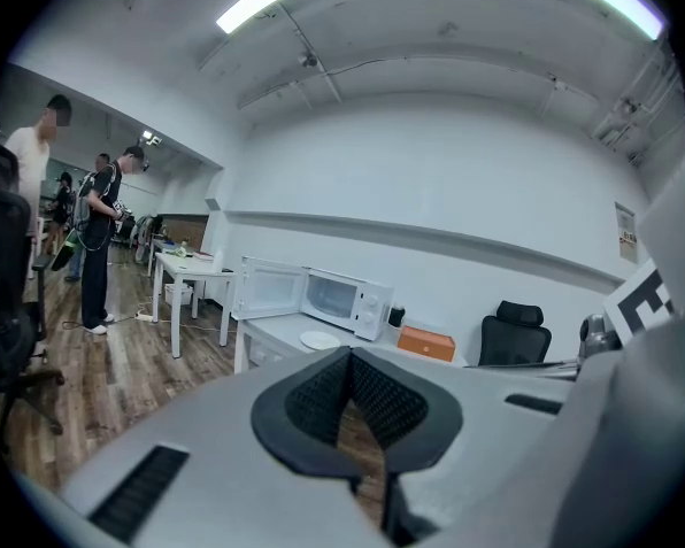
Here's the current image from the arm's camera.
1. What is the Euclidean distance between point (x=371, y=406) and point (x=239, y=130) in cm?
I get 361 centimeters.
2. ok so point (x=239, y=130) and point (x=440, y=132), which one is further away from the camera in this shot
Point (x=239, y=130) sits farther back.
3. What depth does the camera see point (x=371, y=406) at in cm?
That's 9 centimeters.
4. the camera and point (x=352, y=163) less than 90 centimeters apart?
No.
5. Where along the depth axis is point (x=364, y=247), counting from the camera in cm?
157 centimeters from the camera.
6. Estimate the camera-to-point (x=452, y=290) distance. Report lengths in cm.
I'd estimate 125 centimeters.
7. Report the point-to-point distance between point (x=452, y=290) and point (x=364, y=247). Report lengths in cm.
I get 84 centimeters.
